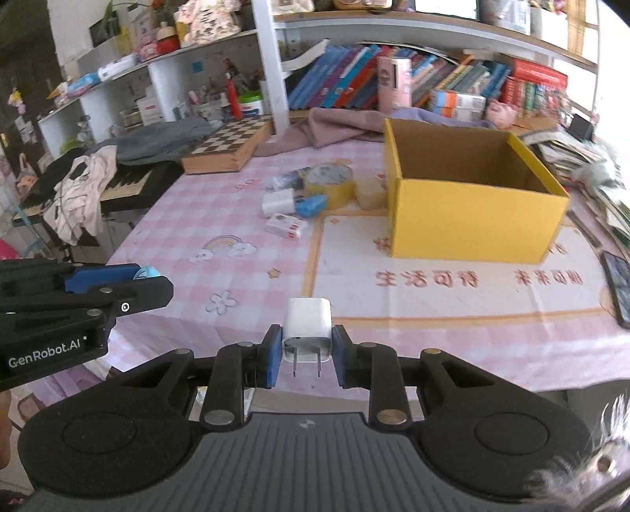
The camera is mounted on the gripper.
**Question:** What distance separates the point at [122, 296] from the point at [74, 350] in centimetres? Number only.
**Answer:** 4.8

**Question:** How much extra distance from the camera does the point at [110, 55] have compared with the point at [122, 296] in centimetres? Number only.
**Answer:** 67.1

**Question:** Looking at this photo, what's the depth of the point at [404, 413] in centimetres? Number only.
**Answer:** 5.7

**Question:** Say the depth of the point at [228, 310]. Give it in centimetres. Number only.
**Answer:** 35.1

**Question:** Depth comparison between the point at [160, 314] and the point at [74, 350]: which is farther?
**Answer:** point at [160, 314]

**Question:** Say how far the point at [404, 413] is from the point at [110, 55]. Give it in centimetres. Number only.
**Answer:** 144.7

